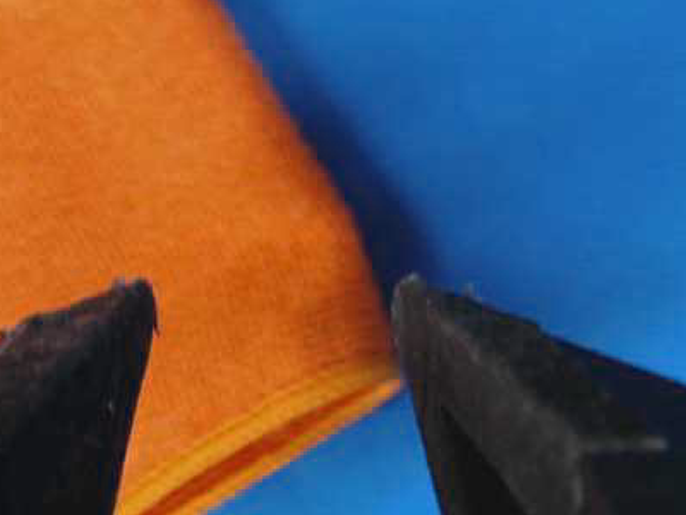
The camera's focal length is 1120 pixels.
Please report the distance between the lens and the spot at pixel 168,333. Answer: 0.205 m
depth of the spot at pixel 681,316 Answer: 0.225 m
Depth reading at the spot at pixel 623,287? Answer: 0.227 m
